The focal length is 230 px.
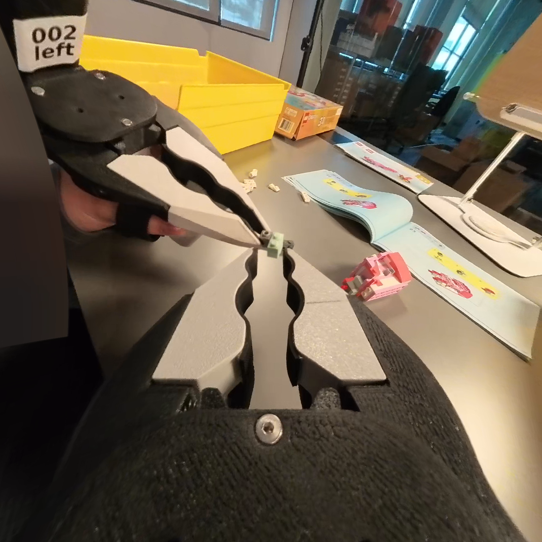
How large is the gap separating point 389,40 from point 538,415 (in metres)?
4.794

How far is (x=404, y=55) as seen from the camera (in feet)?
11.594

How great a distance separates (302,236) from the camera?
0.288 meters

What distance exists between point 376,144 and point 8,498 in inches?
170.19

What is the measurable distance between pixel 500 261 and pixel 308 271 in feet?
1.364

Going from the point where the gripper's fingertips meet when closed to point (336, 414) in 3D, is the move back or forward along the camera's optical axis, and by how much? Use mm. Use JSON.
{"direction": "back", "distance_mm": 101}

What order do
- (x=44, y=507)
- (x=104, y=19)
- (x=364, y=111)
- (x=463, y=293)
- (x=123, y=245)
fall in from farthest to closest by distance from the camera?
(x=364, y=111) > (x=104, y=19) > (x=463, y=293) > (x=123, y=245) > (x=44, y=507)

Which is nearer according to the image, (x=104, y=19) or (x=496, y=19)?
(x=104, y=19)

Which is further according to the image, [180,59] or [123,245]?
[180,59]

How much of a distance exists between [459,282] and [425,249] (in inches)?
2.41

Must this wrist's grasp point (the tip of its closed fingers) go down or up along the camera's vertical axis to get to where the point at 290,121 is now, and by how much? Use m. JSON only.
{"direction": "up", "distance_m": 0.316}

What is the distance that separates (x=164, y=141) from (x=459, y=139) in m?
5.616

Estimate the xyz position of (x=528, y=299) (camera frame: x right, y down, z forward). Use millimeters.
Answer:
(346, 38, 306)

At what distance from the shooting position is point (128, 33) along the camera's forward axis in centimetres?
205.0

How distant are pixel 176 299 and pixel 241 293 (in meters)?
0.113

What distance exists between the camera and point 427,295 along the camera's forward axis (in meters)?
0.266

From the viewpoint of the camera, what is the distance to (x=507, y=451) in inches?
6.50

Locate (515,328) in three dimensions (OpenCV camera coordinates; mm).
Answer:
(277, 65, 258)

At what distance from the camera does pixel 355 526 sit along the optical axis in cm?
3.8

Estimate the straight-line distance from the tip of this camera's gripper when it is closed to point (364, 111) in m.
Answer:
4.752

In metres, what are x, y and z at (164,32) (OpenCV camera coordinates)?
(-1.026, -2.295, 2.189)

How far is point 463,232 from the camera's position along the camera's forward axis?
392 millimetres

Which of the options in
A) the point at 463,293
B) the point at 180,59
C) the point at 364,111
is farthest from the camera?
the point at 364,111

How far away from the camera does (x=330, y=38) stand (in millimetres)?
2872

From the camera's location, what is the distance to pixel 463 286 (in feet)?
0.955

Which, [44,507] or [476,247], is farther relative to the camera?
[476,247]

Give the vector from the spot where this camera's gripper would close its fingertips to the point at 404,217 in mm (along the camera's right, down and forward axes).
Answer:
(208, -70, 202)
